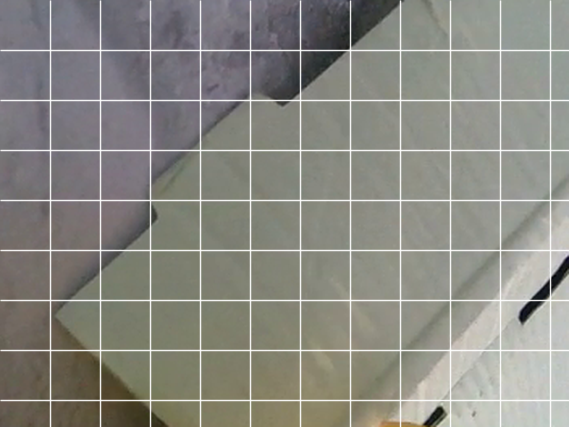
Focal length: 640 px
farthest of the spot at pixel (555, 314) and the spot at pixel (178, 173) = The spot at pixel (555, 314).
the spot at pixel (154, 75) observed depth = 6.8 cm.
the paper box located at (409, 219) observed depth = 8.6 cm.
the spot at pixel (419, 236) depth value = 8.7 cm.
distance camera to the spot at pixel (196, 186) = 7.5 cm.
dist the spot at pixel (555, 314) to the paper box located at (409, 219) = 7.6 cm.
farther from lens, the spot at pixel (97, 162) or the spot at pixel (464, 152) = The spot at pixel (464, 152).
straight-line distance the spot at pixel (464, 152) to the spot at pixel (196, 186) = 3.9 cm.
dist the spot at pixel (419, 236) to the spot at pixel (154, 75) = 4.2 cm.
